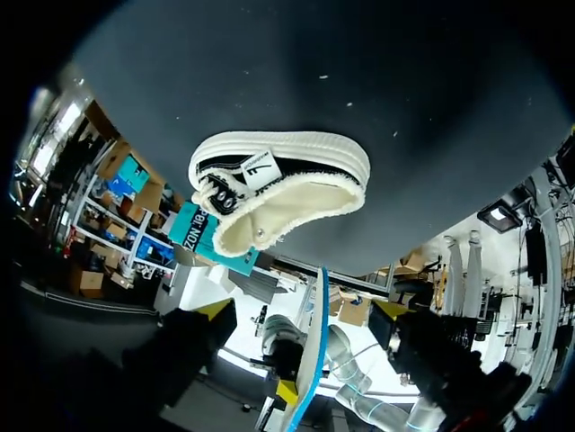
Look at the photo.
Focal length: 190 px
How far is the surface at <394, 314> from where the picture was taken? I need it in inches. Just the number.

2.9

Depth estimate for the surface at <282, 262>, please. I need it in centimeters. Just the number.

153.0

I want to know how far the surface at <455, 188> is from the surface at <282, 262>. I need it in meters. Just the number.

1.449

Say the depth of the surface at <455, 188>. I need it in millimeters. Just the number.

148

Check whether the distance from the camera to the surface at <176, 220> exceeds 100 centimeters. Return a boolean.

False

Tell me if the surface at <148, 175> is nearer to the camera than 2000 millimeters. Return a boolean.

True

